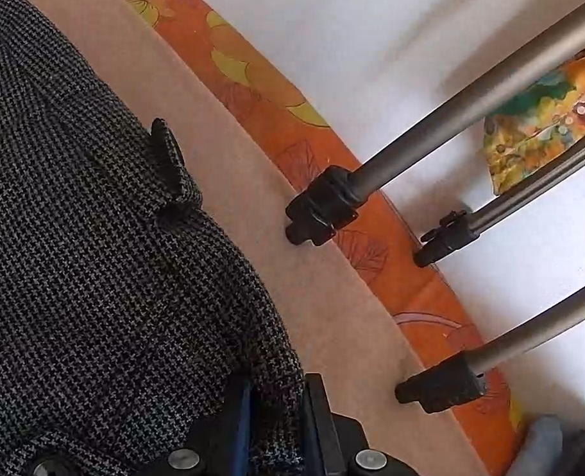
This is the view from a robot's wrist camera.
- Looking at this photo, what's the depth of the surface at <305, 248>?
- About 22.3 cm.
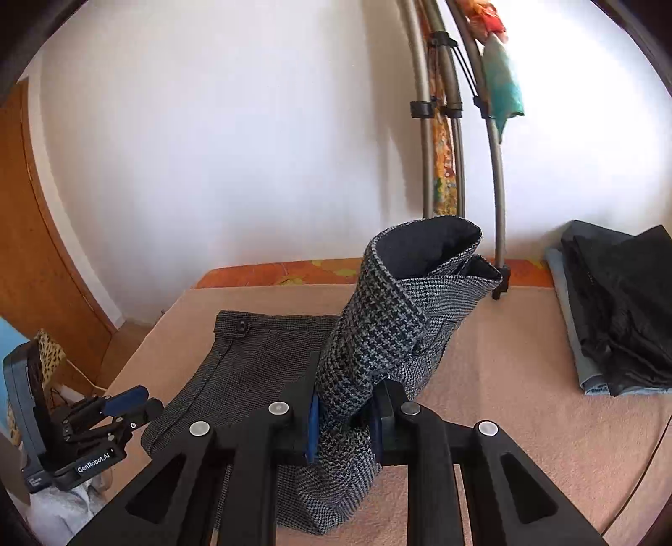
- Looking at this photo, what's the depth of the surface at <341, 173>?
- About 39.2 cm.
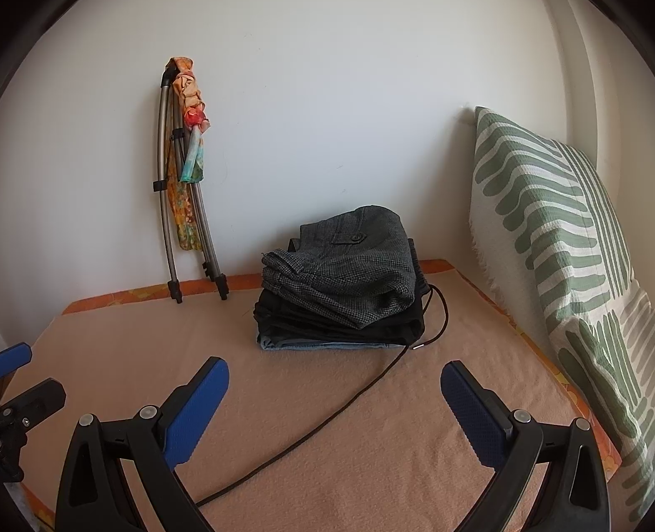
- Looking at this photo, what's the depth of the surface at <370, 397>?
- About 28.6 cm.
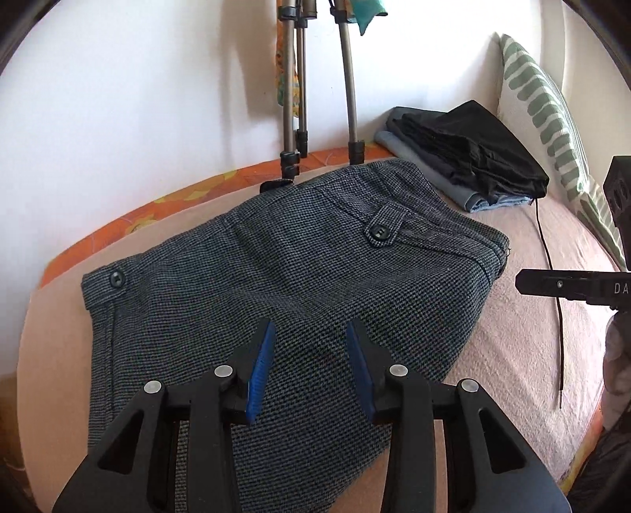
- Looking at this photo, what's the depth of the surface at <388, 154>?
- About 37.8 cm.
